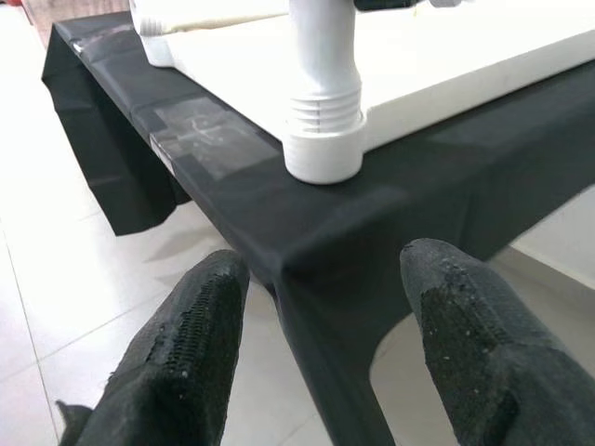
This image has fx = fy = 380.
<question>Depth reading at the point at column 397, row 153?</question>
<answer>10.5 inches.</answer>
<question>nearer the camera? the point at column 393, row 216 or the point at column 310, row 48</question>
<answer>The point at column 310, row 48.</answer>
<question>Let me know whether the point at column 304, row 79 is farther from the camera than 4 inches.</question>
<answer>Yes.</answer>
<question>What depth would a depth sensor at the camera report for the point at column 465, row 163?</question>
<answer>10.0 inches.</answer>
